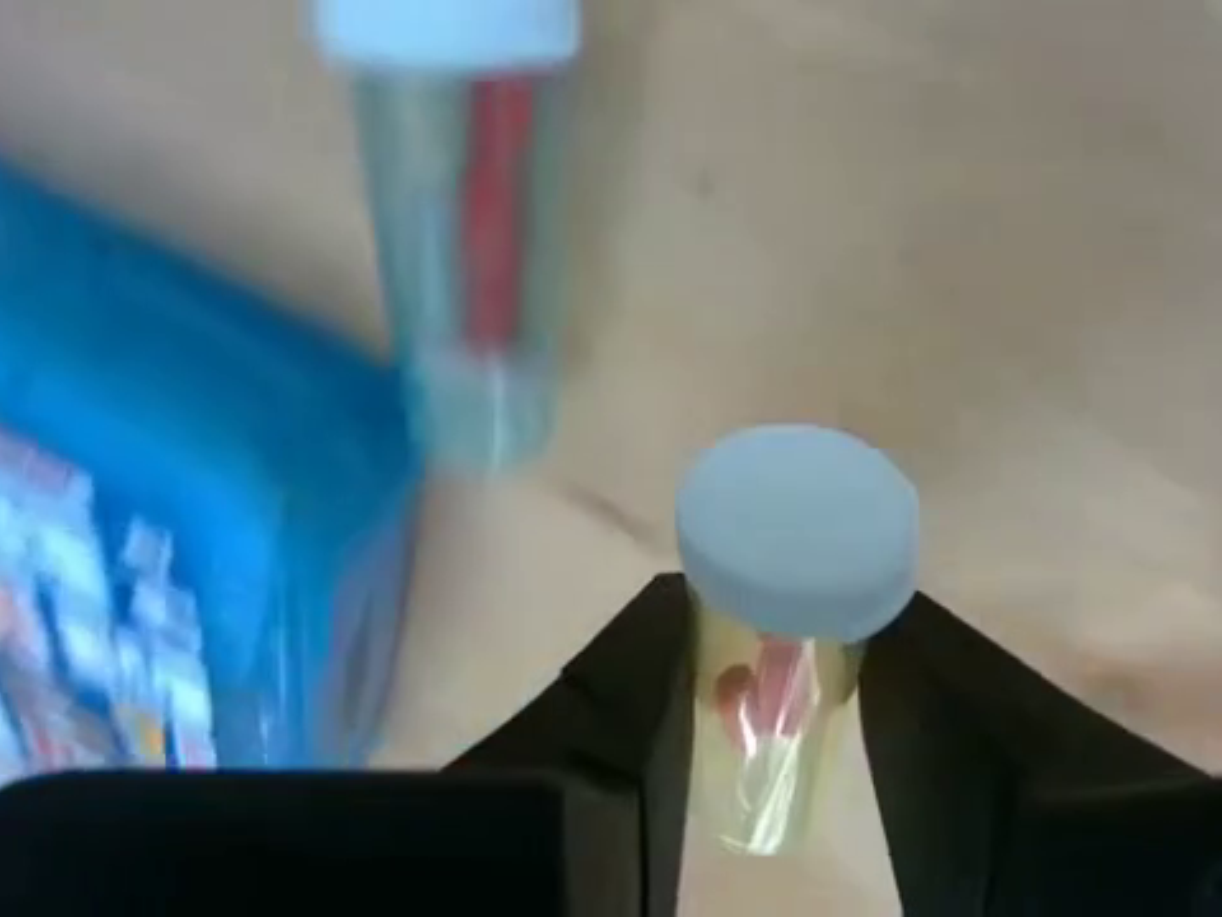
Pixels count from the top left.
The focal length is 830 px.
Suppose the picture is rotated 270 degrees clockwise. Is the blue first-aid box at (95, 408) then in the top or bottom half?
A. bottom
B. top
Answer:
A.
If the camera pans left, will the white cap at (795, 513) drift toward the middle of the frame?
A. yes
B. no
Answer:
B.
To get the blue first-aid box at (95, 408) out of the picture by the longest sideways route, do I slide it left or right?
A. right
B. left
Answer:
A.
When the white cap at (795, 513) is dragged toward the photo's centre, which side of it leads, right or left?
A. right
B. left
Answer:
B.
